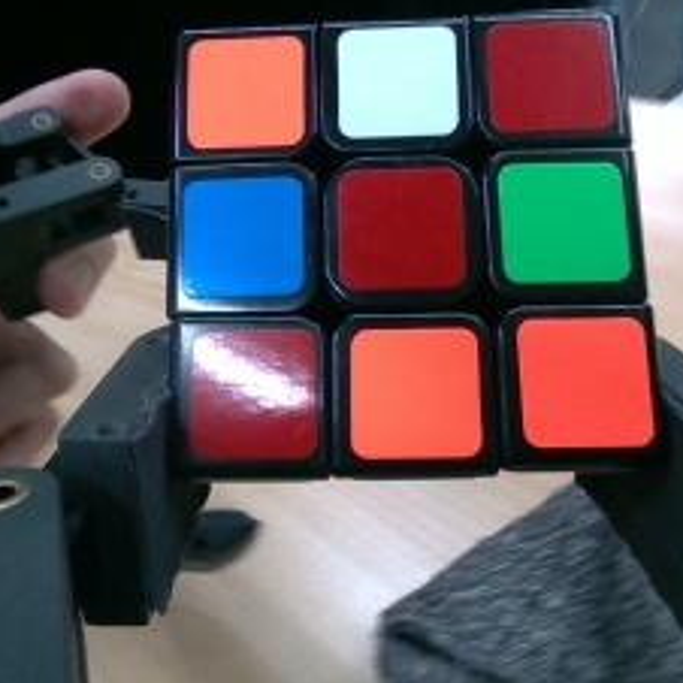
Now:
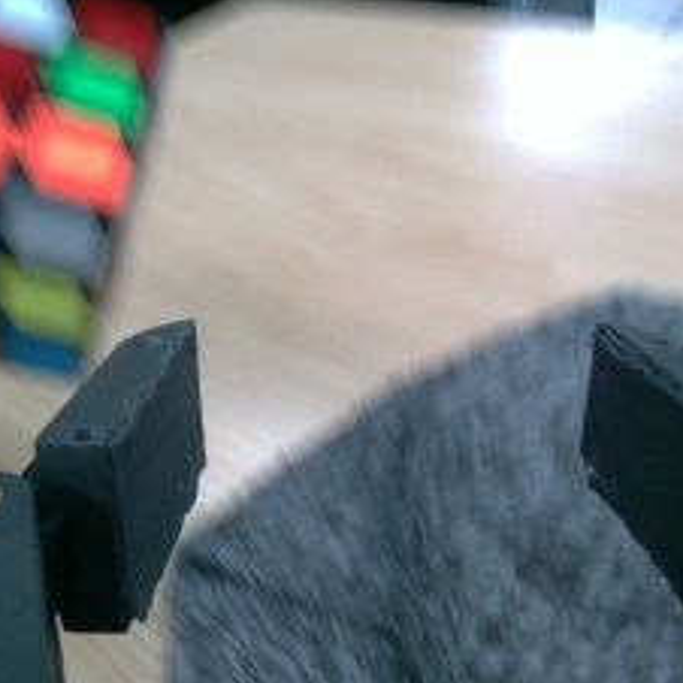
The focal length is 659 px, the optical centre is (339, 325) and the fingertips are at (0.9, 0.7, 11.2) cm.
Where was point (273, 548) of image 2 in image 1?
[480, 629]
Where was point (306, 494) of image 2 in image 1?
[510, 579]
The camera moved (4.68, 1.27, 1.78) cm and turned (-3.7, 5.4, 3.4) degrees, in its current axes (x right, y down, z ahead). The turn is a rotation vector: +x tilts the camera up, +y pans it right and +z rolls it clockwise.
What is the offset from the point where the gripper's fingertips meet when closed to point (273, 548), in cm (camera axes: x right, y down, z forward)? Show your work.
Match in image 1: (480, 629)
Lens distortion: small
With the camera's turn undone = (480, 629) rotated by (3.7, -5.4, -3.4) degrees = (429, 568)
Parallax in x = 429 - 273 = 156 px
Pixels from centre = 429 - 339 = 90 px
Depth = (focal length * move right - pixels from centre * move ahead) / parallax = (659 * 4.68 - 90 * 1.78) / 156 = (3084.12 - 160.2) / 156 = 2923.92 / 156 = 18.7 cm
Right of the camera = (x - centre x) * depth / focal length = (273 - 339) * 18.7 / 659 = -1.9 cm
Down from the camera = (y - centre y) * depth / focal length = (548 - 325) * 18.7 / 659 = 6.3 cm
From the fingertips = (right, down, depth) - fingertips = (-1.9, 6.3, 18.7) - (0.9, 0.7, 11.2) = (-2.8, 5.6, 7.5) cm
Between the fingers? no
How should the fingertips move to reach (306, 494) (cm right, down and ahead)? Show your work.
Match in image 1: (510, 579)
Lens distortion: small
With the camera's turn undone = (510, 579) rotated by (3.7, -5.4, -3.4) degrees = (455, 518)
Parallax in x = 455 - 306 = 149 px
Pixels from centre = 455 - 339 = 116 px
Depth = (focal length * move right - pixels from centre * move ahead) / parallax = (659 * 4.68 - 116 * 1.78) / 149 = (3084.12 - 206.48) / 149 = 2877.64 / 149 = 19.3 cm
Right of the camera = (x - centre x) * depth / focal length = (306 - 339) * 19.3 / 659 = -1.0 cm
Down from the camera = (y - centre y) * depth / focal length = (494 - 325) * 19.3 / 659 = 4.9 cm
From the fingertips = (right, down, depth) - fingertips = (-1.0, 4.9, 19.3) - (0.9, 0.7, 11.2) = (-1.9, 4.2, 8.1) cm
Between the fingers? no
